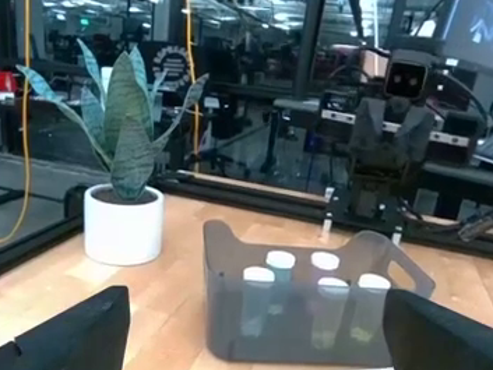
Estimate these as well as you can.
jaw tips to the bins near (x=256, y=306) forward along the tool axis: 0.230 meters.
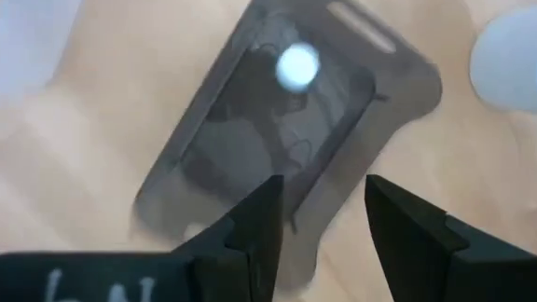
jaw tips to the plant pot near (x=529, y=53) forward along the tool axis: 0.164 meters.
